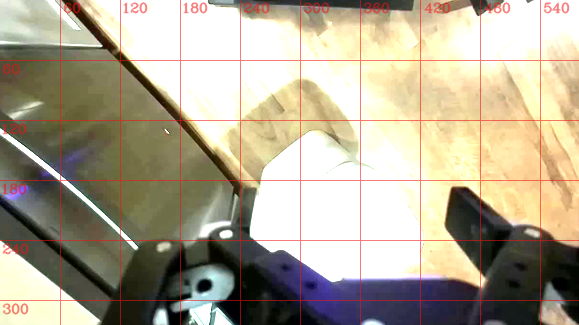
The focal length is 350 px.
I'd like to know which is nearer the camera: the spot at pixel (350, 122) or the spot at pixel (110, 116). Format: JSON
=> {"result": "spot at pixel (110, 116)"}
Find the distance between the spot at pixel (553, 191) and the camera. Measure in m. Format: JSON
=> {"result_m": 1.51}
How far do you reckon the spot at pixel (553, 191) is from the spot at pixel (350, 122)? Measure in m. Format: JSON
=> {"result_m": 0.96}
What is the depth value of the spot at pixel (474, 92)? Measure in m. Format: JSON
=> {"result_m": 1.36}
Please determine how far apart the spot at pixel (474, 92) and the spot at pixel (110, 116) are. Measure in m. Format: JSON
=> {"result_m": 1.26}
